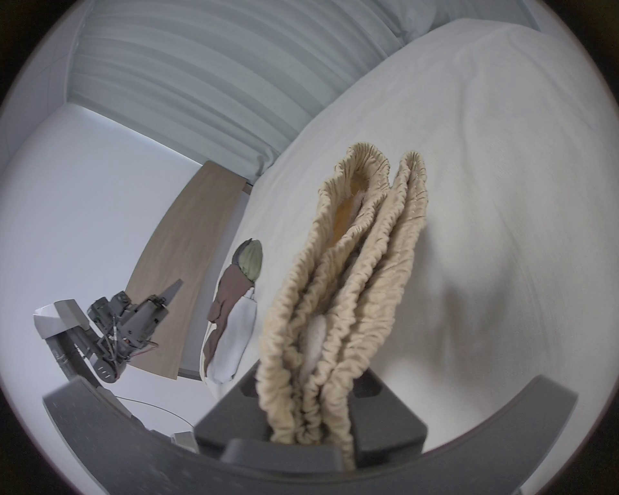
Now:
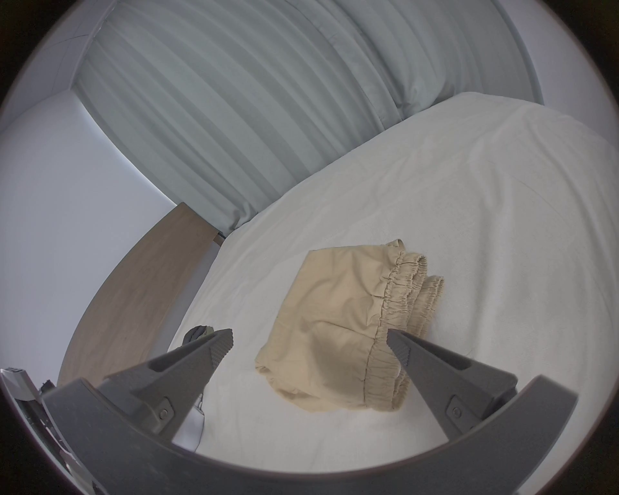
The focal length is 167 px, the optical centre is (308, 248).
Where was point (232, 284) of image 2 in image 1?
[270, 204]
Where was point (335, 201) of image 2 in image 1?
[350, 113]
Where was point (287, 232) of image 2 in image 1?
[312, 149]
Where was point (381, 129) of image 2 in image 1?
[384, 56]
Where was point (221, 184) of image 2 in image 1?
[241, 134]
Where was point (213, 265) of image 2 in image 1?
[247, 207]
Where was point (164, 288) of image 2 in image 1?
[206, 234]
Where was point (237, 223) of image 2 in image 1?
[262, 169]
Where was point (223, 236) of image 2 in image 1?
[251, 184]
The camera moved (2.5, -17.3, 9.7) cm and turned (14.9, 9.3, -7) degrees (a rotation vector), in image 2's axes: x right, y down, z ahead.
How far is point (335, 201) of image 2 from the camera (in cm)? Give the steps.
Same point in image 1: (350, 113)
Lens distortion: too large to triangulate
Depth ~ 52.8 cm
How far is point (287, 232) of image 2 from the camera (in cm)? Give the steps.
Same point in image 1: (312, 149)
Lens distortion: too large to triangulate
Depth ~ 59.6 cm
